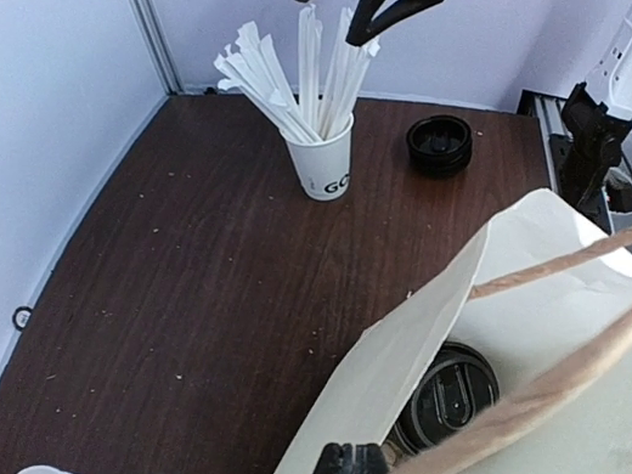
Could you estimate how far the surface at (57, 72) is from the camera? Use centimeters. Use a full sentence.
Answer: From where the picture was taken, the surface at (57, 72) is about 53.1cm away.
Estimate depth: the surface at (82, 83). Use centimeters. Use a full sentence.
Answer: In camera coordinates, the surface at (82, 83) has a depth of 58.7cm.
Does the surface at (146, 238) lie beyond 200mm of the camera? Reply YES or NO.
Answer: YES.
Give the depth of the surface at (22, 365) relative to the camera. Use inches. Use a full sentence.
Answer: Along the camera's viewing axis, the surface at (22, 365) is 17.8in out.
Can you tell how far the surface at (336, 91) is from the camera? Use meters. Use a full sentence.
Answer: The camera sees the surface at (336, 91) at a depth of 0.454m.
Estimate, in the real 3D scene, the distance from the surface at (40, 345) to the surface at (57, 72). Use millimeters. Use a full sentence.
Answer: The real-world distance between the surface at (40, 345) and the surface at (57, 72) is approximately 413mm.
